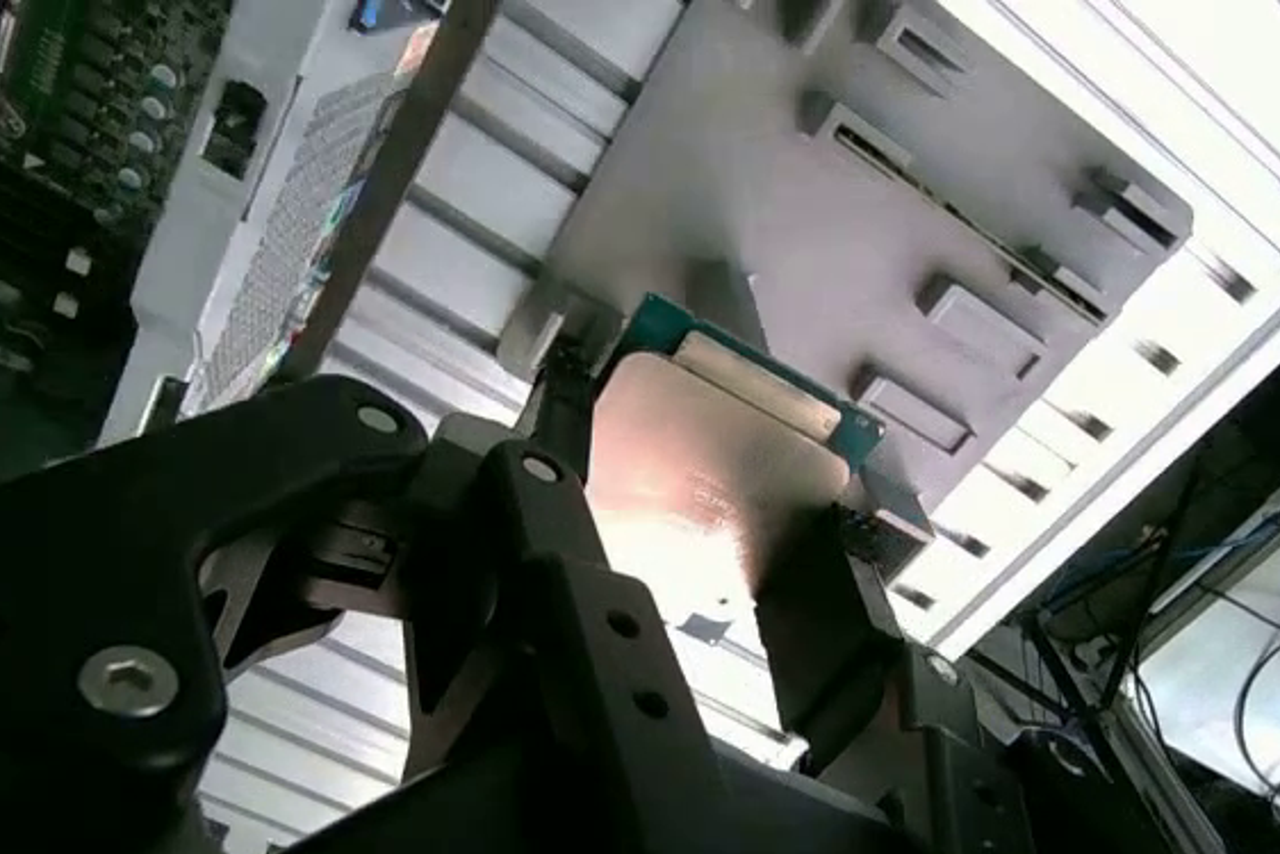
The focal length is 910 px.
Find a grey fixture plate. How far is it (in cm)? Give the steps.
Position in the image: (718, 171)
Endpoints: (644, 87), (1082, 345)
Size in the image = √((1082 - 644)² + (345 - 87)²) = 508 px
Actual size ≈ 21.5 cm
Distance from the camera = focal length · actual size / size in the image = 910 · 21.5 / 508 = 38.5 cm
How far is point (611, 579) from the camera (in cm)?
9.2
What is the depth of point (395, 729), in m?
0.531
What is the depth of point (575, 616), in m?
0.084
